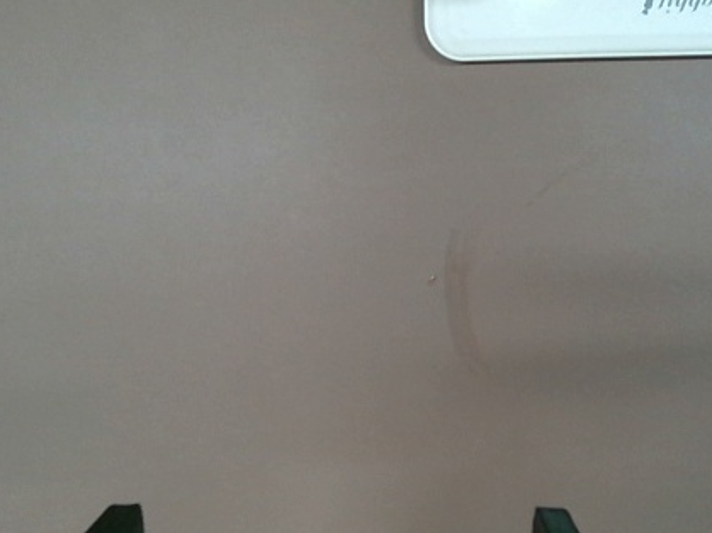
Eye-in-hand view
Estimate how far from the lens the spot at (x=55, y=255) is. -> 62.9cm
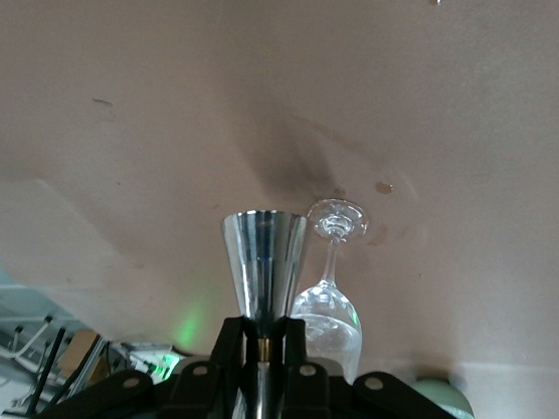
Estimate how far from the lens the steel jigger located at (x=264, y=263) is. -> 15.1cm
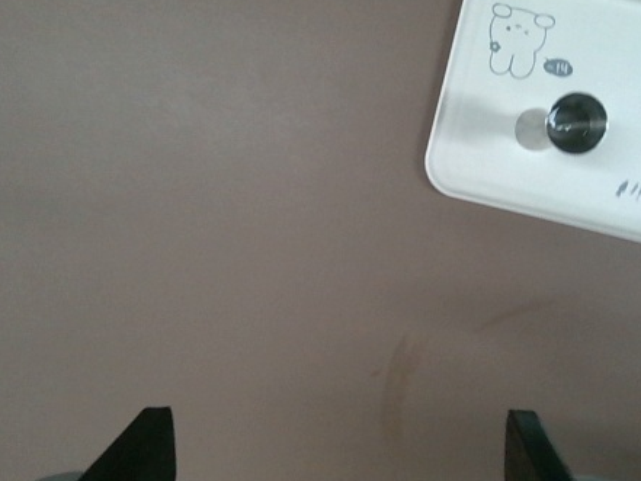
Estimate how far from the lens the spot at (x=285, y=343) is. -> 57.9cm
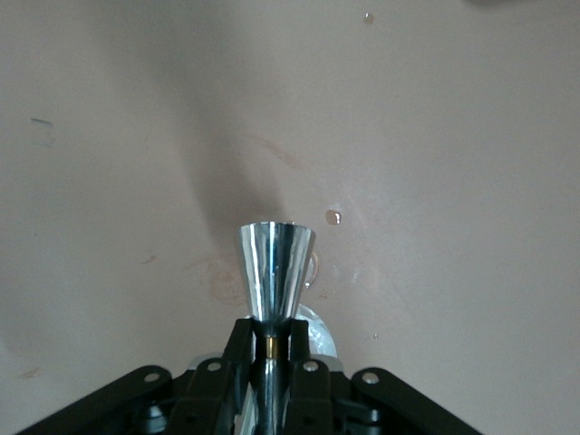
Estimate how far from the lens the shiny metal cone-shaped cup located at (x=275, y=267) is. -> 14.8cm
